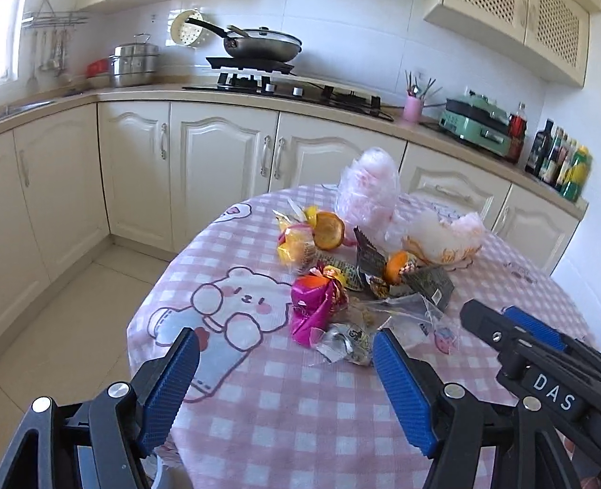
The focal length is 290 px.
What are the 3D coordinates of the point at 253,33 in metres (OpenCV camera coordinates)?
(-0.167, -0.816, 0.907)

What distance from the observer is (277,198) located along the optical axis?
0.398 m

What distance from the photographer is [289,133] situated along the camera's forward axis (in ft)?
2.897

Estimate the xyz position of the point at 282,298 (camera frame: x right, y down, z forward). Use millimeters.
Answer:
(-15, 44, 239)

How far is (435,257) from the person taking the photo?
0.311m

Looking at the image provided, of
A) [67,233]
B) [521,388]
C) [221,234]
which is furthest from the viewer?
[67,233]

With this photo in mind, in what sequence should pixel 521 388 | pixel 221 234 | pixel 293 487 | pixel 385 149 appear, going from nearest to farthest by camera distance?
pixel 521 388 < pixel 293 487 < pixel 221 234 < pixel 385 149

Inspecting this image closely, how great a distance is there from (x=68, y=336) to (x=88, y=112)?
0.907 meters

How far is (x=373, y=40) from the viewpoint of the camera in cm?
111.2

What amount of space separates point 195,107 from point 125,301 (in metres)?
0.810

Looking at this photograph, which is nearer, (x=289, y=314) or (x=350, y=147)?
(x=289, y=314)

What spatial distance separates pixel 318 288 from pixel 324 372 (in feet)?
0.196

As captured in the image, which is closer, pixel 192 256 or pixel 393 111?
pixel 192 256

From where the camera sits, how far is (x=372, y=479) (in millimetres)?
122

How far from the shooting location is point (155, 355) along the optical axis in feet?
0.570

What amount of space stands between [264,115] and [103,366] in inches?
39.52

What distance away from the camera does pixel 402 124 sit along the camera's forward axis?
89.3 centimetres

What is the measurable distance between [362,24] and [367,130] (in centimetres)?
74.5

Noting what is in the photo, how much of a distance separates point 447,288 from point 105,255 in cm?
148.0

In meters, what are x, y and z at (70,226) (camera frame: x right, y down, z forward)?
(-0.986, -0.088, 0.978)

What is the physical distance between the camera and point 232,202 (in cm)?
105.6

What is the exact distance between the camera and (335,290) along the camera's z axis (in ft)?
0.680

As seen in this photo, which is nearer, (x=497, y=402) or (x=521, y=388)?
(x=521, y=388)
